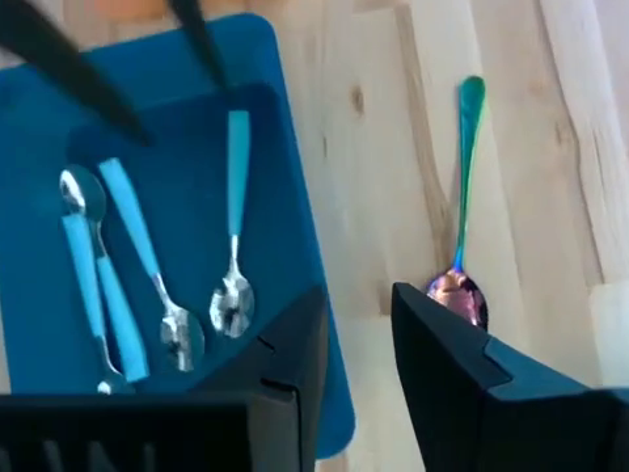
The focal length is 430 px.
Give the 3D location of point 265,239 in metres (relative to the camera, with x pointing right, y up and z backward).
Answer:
(-0.034, -0.002, -0.301)

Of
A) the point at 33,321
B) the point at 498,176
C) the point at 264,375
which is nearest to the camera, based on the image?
the point at 264,375

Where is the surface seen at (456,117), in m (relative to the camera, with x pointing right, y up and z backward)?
(0.101, 0.084, -0.300)

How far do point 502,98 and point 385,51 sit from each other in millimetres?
90

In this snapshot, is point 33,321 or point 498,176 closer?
point 33,321

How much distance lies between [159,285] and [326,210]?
0.128m

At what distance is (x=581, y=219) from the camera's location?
0.286 metres

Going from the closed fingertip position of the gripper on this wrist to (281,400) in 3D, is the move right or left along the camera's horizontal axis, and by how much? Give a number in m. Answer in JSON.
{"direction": "left", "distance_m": 0.018}

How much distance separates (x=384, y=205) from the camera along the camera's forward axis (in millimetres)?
299

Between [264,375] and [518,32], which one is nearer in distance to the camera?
[264,375]

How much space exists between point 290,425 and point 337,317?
0.247m

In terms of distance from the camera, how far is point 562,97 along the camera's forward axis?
0.967ft

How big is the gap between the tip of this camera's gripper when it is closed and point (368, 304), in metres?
0.188

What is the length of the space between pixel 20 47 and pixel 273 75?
17.5 cm

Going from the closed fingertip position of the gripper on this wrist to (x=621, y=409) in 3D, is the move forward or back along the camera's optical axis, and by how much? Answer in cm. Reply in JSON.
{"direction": "back", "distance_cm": 7.3}

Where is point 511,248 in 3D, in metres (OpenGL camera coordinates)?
(0.136, -0.008, -0.288)

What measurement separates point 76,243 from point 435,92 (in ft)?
0.902

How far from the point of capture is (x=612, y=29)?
0.296 m

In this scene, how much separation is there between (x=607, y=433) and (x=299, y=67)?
1.021 feet

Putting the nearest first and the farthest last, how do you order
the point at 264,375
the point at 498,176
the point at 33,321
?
the point at 264,375 → the point at 33,321 → the point at 498,176

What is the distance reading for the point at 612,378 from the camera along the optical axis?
0.903ft

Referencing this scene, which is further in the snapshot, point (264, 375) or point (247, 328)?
point (247, 328)

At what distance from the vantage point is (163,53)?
0.266m

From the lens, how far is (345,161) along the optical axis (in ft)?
0.996

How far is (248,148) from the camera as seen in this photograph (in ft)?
0.997

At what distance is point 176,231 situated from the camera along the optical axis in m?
0.306

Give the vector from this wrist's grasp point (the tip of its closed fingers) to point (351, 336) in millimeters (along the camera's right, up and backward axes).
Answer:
(11, -50, -183)
